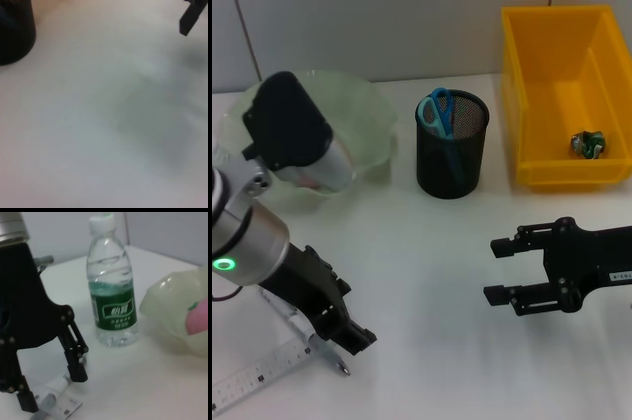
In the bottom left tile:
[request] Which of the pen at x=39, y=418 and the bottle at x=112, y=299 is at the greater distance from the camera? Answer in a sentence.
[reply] Between the bottle at x=112, y=299 and the pen at x=39, y=418, the one that lies farther from the camera is the bottle.
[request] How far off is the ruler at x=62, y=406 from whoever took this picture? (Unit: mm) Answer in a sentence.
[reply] Measured from the camera, the ruler at x=62, y=406 is 354 mm away.
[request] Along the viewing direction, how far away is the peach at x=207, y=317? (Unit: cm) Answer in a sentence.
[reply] Along the camera's viewing axis, the peach at x=207, y=317 is 38.3 cm out.
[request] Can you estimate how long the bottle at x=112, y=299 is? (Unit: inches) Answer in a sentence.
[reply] The object referred to as the bottle at x=112, y=299 is roughly 6.9 in long.
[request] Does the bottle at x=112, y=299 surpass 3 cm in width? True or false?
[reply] true
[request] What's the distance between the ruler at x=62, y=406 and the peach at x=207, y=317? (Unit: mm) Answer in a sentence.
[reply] The distance separating the ruler at x=62, y=406 and the peach at x=207, y=317 is roughly 199 mm.
